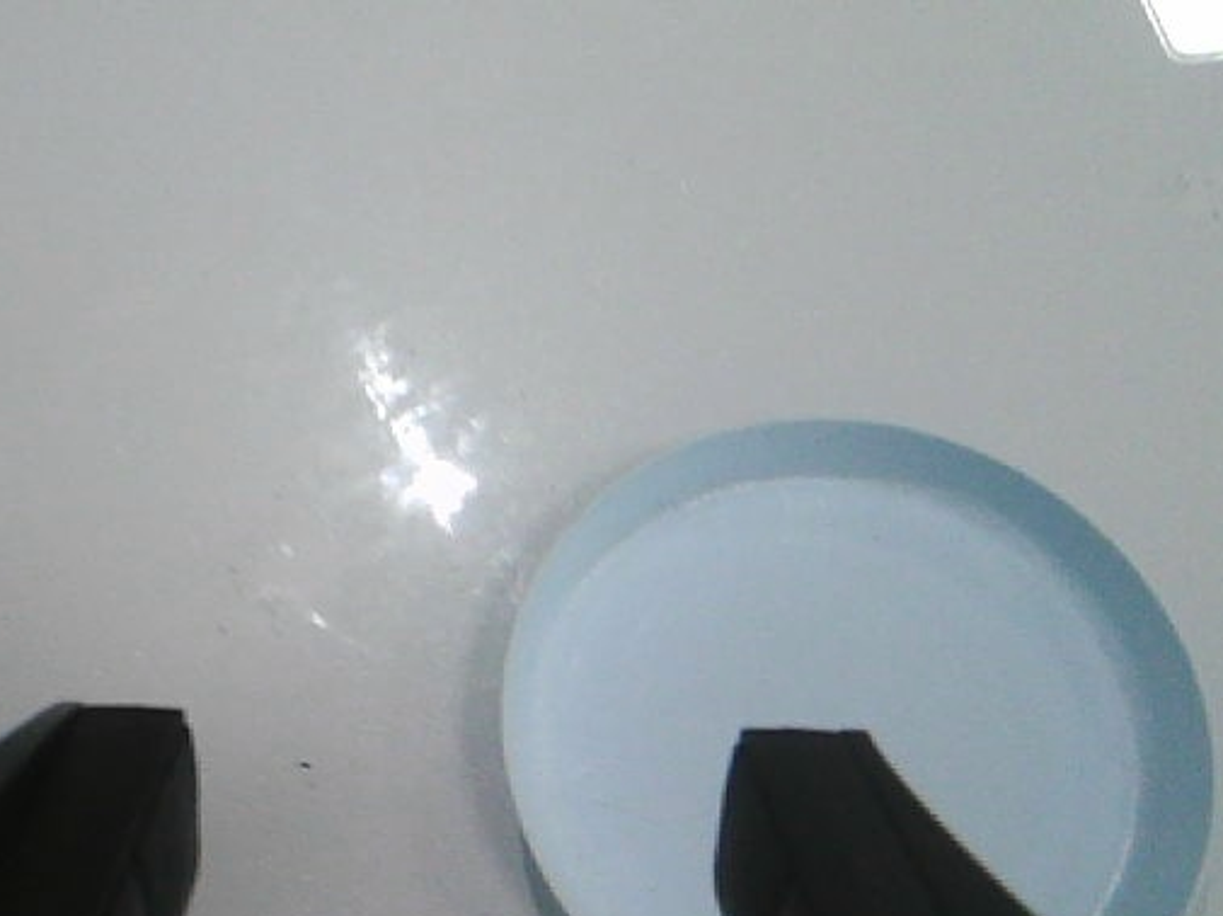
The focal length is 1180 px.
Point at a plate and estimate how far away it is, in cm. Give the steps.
Pixel: (822, 570)
Edges: (511, 787), (1187, 659)
Size in pixels = sqrt((1187 - 511)^2 + (787 - 659)^2) = 688 px
Physical size ≈ 19.2 cm
Distance = focal length * physical size / size in pixels = 1180 * 19.2 / 688 = 32.9 cm
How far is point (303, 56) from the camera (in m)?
0.488
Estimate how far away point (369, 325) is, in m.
0.422
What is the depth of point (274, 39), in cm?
49.5
